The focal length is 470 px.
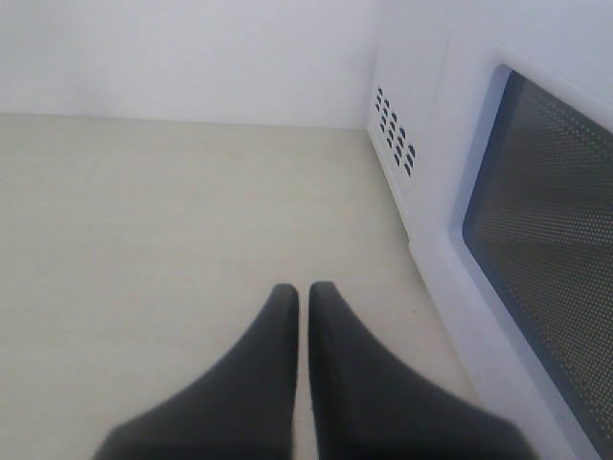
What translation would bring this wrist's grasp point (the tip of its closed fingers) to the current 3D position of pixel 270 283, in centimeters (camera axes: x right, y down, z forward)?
(-2.9, 3.0, 26.9)

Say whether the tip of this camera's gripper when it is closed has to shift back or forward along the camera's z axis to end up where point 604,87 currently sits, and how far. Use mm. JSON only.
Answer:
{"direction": "forward", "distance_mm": 79}

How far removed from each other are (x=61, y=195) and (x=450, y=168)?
1.222 ft

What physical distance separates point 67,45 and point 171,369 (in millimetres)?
448

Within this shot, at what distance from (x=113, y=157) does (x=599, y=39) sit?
49.1cm

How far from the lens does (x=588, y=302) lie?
0.714 ft

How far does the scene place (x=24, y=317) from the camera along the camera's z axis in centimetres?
33.9

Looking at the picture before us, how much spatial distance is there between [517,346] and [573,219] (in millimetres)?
79

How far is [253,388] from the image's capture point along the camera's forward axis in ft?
0.225

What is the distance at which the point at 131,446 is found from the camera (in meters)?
0.051

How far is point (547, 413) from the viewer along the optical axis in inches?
9.24

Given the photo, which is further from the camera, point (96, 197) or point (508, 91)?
point (96, 197)

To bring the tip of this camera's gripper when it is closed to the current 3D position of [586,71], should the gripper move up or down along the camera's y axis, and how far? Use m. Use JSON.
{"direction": "up", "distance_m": 0.092}

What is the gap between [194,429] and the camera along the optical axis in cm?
5.5

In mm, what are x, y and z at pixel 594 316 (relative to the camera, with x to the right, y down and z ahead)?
(130, 48, 214)

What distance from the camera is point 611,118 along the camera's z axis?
0.196m

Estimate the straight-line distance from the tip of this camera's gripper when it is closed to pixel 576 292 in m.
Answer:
0.166

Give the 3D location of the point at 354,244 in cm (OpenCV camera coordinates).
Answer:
(4.7, 3.4, 43.7)

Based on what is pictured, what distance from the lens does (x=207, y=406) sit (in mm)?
62

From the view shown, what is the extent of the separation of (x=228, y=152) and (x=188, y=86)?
0.355 ft

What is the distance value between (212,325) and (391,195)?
10.02 inches

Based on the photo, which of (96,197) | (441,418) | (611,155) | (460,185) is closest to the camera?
(441,418)

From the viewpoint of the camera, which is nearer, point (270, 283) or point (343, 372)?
point (343, 372)

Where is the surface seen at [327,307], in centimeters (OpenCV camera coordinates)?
(0.5, 2.1, 10.0)

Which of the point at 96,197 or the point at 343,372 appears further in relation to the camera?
the point at 96,197

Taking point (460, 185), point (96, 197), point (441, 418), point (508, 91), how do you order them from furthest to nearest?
1. point (96, 197)
2. point (460, 185)
3. point (508, 91)
4. point (441, 418)

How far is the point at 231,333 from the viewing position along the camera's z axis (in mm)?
342
